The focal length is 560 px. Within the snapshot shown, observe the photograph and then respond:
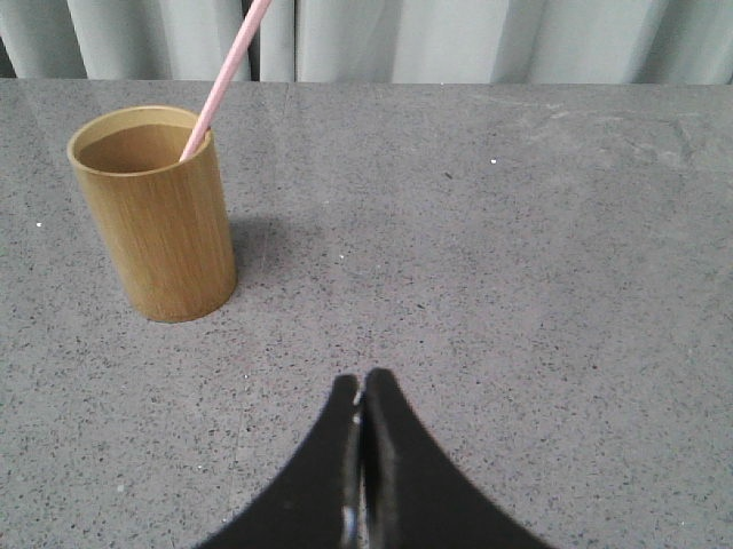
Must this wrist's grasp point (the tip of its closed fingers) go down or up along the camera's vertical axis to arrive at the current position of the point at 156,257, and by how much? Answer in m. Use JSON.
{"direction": "up", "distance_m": 0.034}

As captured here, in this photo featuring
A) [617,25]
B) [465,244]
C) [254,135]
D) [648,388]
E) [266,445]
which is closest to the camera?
[266,445]

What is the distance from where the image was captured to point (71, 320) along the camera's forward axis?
404mm

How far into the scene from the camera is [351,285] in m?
0.44

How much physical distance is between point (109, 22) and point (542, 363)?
58.0 cm

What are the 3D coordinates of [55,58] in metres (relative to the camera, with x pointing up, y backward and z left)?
(0.240, -0.675, 0.364)

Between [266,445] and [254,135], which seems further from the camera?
[254,135]

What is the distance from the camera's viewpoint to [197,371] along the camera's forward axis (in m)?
0.38

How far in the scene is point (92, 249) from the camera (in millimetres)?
458

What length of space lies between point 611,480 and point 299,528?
32.1 cm

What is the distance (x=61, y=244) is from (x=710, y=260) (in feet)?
1.74

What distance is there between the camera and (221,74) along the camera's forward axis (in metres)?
0.33

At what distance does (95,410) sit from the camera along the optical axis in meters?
0.35

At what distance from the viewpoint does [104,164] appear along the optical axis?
0.36 metres

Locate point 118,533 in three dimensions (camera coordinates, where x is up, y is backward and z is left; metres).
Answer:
(-0.145, -0.302, 0.130)

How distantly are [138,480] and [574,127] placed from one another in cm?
53.6

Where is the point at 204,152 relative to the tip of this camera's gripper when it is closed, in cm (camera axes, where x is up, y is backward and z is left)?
(9.6, -21.8, 9.6)

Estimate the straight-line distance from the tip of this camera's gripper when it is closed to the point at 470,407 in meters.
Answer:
0.26

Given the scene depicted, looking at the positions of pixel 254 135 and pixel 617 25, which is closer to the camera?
pixel 254 135

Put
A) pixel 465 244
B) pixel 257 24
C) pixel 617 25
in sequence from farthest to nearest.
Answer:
pixel 617 25 > pixel 465 244 > pixel 257 24

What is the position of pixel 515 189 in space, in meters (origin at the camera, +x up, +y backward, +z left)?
(0.068, -0.533, -0.145)

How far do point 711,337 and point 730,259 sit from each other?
3.90 inches

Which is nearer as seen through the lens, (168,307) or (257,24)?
(257,24)

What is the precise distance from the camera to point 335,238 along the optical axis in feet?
1.56

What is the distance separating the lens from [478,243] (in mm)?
477

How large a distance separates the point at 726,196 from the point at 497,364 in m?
0.32

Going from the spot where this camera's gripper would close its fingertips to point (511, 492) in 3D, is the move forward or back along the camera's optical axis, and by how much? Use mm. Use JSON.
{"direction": "forward", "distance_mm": 207}
